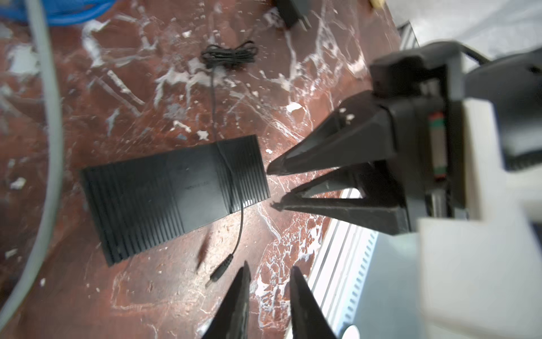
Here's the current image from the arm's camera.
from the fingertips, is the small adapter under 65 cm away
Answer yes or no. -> Yes.
